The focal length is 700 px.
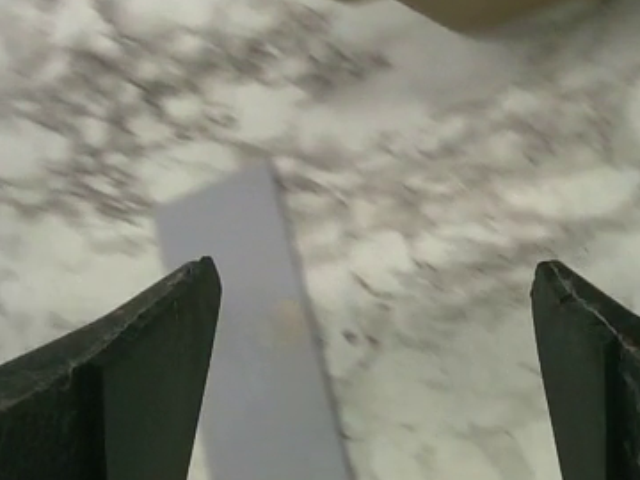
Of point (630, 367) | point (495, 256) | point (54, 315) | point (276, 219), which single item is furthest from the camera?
point (54, 315)

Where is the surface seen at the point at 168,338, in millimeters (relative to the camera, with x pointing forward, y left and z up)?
(123, 25, -16)

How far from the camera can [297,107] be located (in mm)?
462

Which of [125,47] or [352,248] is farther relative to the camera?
[125,47]

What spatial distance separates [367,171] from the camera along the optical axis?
0.435m

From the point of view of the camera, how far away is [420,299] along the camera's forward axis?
417 mm

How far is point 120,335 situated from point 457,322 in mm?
317

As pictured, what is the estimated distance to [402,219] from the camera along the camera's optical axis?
422 millimetres

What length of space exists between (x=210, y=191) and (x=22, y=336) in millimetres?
222

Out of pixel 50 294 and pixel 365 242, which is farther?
pixel 50 294

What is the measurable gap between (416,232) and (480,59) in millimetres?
109

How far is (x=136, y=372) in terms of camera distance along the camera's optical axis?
110 mm

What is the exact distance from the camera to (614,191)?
1.173 feet

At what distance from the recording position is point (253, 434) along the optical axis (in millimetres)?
477

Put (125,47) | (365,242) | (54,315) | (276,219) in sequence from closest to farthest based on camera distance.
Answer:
(365,242) < (276,219) < (125,47) < (54,315)

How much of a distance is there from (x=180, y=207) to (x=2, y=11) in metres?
0.268

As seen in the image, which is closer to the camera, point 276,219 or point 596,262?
point 596,262

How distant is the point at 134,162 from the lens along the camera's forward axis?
0.537 m

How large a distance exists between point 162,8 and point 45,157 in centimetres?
16.1

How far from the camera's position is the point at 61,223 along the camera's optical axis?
57.7cm

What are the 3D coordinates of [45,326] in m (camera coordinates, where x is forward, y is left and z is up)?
(0.586, 0.216, -0.067)

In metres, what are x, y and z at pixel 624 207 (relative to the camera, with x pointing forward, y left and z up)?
(0.355, -0.162, 0.017)

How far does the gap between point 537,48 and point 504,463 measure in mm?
234
